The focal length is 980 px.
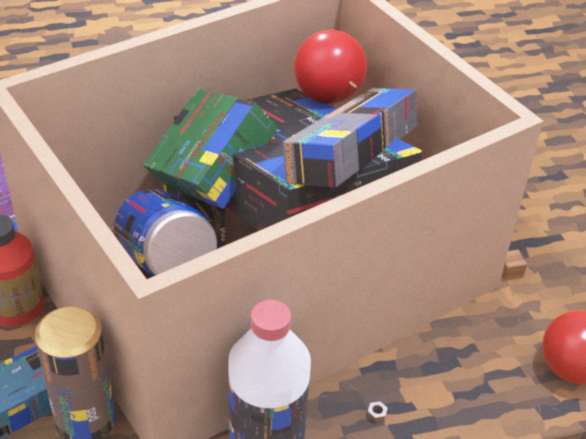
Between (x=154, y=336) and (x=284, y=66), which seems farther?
(x=284, y=66)

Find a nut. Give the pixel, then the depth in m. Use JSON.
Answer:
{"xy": [377, 407], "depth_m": 0.903}

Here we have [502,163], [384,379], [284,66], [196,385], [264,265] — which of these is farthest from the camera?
[284,66]

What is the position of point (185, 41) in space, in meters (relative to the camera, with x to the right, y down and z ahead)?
(-0.105, -0.175, 0.961)

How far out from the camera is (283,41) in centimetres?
103.6

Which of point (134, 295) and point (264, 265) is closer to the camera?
point (134, 295)

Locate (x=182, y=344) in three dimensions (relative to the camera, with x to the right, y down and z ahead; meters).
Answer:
(-0.086, 0.098, 0.767)

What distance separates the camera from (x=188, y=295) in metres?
0.733

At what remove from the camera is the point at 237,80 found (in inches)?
40.71

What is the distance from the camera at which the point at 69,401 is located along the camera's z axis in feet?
2.676

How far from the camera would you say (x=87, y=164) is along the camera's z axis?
3.236 feet

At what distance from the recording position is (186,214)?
881 mm

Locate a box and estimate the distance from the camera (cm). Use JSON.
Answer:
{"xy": [349, 137], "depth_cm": 83.5}

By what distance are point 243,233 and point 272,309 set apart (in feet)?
1.056

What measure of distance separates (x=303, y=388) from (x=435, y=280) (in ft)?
0.714

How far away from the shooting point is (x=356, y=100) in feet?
3.097

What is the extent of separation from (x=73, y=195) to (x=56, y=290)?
0.653 ft

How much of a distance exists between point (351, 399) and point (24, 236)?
0.346m

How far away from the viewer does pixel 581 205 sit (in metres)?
1.117
